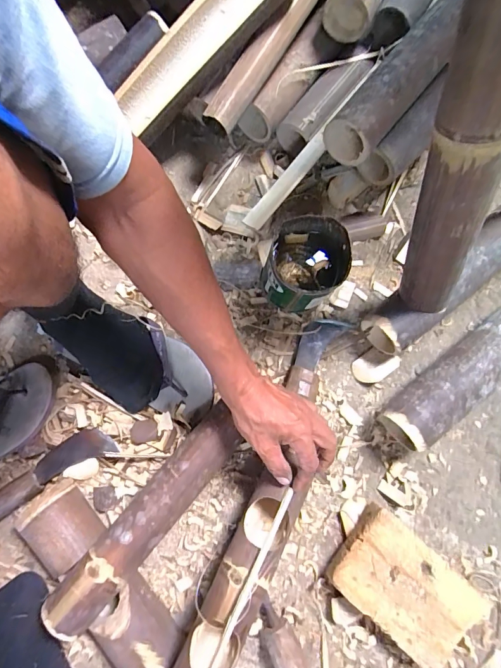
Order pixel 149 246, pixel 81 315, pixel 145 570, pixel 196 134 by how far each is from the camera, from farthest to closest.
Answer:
pixel 196 134 > pixel 145 570 > pixel 81 315 > pixel 149 246

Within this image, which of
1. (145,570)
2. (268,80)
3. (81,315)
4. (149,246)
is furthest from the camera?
(268,80)

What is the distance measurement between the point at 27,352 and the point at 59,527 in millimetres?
256

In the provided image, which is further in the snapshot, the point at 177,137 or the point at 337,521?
the point at 177,137

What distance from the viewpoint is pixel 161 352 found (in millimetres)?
531

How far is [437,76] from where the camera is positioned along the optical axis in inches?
20.79

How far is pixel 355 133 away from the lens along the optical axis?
0.482 metres

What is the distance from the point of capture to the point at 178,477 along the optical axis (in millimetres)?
452

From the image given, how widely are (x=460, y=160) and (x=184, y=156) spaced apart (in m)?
0.454

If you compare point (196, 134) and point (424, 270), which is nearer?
point (424, 270)

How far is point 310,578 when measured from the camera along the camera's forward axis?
1.624 feet

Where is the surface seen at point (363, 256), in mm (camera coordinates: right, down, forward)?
(172, -118, 596)

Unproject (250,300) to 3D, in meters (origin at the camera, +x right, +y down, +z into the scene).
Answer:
(-0.002, -0.049, 0.571)

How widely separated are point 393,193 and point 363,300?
182 millimetres

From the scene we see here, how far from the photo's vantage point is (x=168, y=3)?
2.093ft

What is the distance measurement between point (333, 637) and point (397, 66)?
0.721m

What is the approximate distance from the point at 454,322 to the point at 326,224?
0.821ft

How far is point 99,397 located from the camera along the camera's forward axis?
0.528 meters

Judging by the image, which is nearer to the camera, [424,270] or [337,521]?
[424,270]

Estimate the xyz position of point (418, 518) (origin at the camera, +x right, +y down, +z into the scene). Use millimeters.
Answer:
(223, 247, 510)

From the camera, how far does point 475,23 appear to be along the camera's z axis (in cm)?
24.6

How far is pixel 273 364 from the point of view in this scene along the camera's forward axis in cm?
55.5

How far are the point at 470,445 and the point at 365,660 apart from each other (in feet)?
1.008
